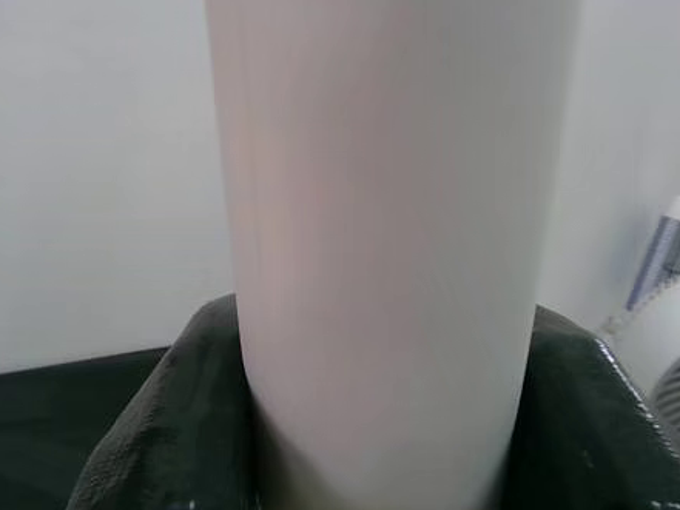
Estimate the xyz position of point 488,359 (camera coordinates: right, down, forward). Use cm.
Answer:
(1.4, 1.0, 6.2)

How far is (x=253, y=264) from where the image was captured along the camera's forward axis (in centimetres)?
6.2

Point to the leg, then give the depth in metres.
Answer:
(383, 218), 0.056 metres

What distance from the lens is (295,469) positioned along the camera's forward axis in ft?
0.22

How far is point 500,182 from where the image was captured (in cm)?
5.7

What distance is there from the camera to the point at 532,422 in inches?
2.63

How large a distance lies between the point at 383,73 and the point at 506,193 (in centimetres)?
1.5

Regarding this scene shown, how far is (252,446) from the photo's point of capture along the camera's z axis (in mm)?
68

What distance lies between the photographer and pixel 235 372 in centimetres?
6.7

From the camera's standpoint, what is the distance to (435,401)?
0.06 m

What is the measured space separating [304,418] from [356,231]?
20 millimetres

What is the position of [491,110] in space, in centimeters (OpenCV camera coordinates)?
(1.3, -1.3, 5.5)

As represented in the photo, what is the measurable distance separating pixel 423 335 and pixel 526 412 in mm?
19

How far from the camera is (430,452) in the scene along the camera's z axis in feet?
0.20
